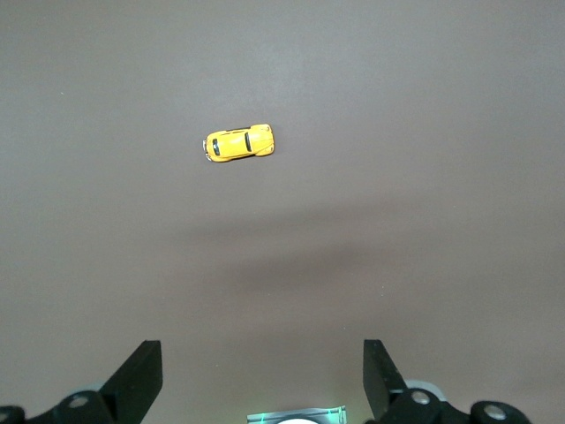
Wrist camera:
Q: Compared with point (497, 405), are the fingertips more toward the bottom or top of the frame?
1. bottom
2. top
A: 2.
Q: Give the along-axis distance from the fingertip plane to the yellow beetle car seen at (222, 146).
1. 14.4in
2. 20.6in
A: 1.
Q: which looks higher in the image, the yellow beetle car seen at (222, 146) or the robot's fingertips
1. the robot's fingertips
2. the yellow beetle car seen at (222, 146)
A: 2.
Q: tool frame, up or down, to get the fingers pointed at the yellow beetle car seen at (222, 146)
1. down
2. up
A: 2.
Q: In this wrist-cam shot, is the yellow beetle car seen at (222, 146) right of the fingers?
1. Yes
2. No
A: 2.
